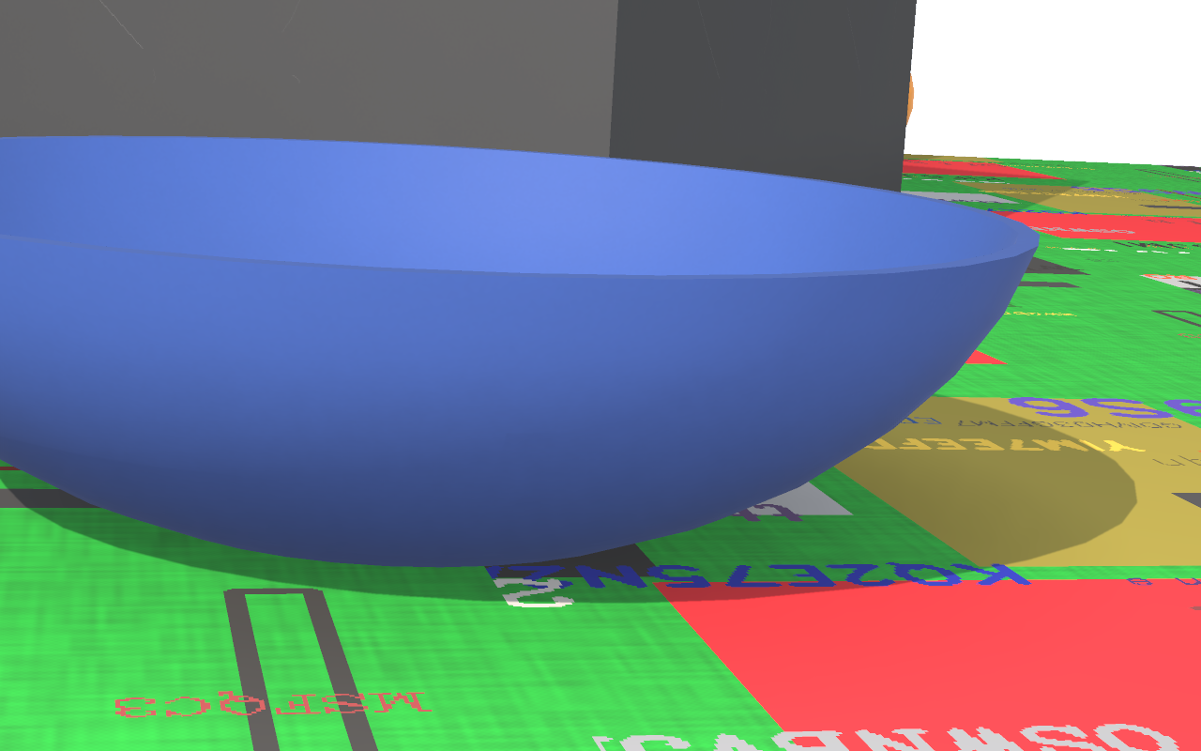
Camera distance of the bowl at x=462, y=360?
A: 230 millimetres
B: 72 millimetres
C: 128 millimetres
D: 411 millimetres
Answer: A
Is the spot at x=478, y=62 or is the spot at x=136, y=411 the farther one from the camera?
A: the spot at x=478, y=62
B: the spot at x=136, y=411
Answer: A
For this image, determine the depth of the spot at x=195, y=376.
A: 233 millimetres
B: 152 millimetres
C: 99 millimetres
D: 65 millimetres
Answer: A
Could you estimate how far the spot at x=658, y=138 is from the camera?
A: 1066 millimetres
B: 510 millimetres
C: 2227 millimetres
D: 244 millimetres
Answer: B
